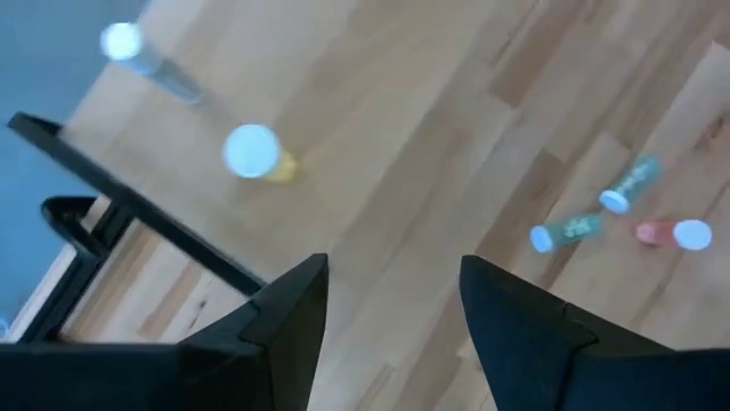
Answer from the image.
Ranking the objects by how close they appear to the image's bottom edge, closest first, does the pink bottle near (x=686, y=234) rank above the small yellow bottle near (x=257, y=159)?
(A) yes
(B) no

(A)

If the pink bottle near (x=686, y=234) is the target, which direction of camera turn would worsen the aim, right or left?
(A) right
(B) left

(B)

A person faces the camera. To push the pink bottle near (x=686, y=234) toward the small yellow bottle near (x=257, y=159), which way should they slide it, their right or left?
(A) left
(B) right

(B)

